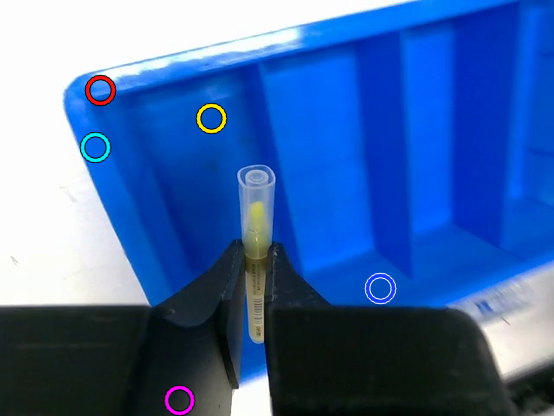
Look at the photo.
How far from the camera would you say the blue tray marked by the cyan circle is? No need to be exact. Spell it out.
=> Six inches
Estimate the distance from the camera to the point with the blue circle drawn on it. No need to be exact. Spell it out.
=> Ten inches
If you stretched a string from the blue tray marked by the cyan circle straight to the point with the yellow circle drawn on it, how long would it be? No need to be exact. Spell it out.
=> Four inches
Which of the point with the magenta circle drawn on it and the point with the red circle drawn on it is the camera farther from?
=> The point with the red circle drawn on it
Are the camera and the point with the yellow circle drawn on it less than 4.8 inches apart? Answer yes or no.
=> No
